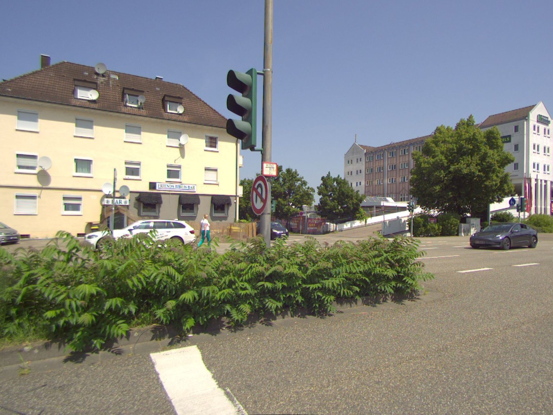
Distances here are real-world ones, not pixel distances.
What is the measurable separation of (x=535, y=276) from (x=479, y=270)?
51.3 inches

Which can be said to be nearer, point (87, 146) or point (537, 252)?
point (537, 252)

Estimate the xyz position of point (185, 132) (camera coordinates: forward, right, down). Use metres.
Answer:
(29.23, -7.76, -6.13)

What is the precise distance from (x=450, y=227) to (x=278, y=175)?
25.4 meters

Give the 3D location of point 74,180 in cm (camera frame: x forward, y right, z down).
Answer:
(2577, -1497, -191)

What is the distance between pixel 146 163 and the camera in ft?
92.2

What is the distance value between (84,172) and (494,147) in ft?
115

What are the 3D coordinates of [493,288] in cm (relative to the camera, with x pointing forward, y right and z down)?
(666, 433, 156)

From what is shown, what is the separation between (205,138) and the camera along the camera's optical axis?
30834mm

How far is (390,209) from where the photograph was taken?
171ft

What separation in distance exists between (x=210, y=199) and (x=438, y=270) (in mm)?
23163

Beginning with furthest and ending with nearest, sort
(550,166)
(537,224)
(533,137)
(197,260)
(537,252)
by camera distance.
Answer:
(550,166), (533,137), (537,224), (537,252), (197,260)

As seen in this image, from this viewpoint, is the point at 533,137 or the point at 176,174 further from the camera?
the point at 533,137

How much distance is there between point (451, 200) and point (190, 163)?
958 inches

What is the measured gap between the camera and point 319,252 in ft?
17.2

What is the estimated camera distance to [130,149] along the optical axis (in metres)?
27.6

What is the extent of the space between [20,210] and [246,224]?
619 inches

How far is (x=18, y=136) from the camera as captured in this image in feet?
79.7

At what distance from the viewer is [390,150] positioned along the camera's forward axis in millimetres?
76901

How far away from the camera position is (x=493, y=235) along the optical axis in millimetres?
18449

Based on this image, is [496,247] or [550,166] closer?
[496,247]

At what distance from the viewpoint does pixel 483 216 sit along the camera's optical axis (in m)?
33.3

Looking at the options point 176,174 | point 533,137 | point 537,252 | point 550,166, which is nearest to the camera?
point 537,252
